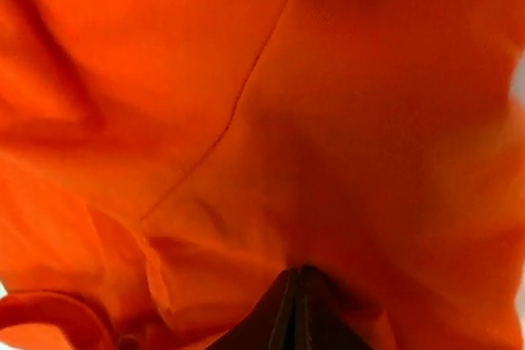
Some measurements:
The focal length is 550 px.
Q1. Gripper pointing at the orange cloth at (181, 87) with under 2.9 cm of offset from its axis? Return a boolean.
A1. false

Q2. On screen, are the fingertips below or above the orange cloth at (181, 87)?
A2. below

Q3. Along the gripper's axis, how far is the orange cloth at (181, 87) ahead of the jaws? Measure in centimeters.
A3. 2.1

